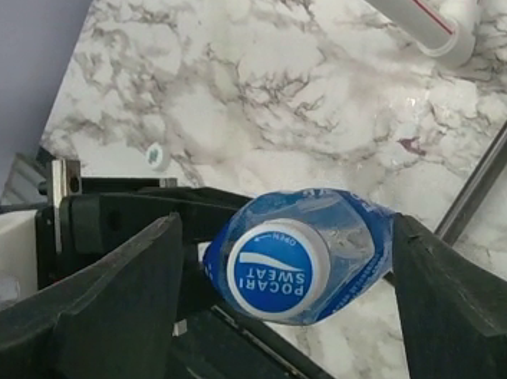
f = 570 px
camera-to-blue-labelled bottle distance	0.17 meters
